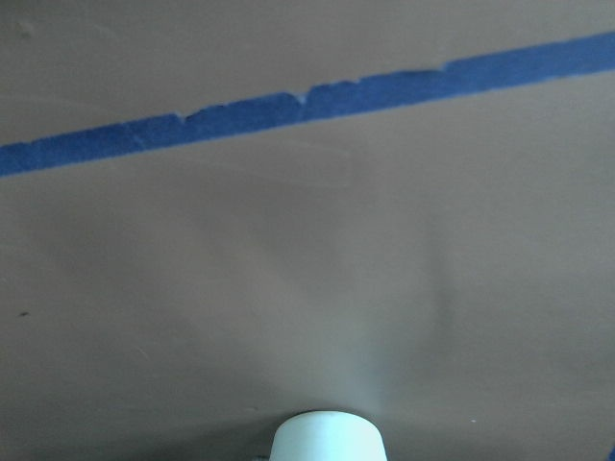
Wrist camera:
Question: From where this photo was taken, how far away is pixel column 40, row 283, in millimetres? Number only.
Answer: 167

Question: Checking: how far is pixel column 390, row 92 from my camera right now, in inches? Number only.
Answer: 4.5

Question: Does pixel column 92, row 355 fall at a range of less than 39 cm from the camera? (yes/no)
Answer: Yes.

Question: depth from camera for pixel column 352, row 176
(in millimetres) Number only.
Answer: 131

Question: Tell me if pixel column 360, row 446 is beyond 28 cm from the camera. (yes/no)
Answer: No.

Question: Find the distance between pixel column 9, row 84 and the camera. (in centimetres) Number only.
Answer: 11.4

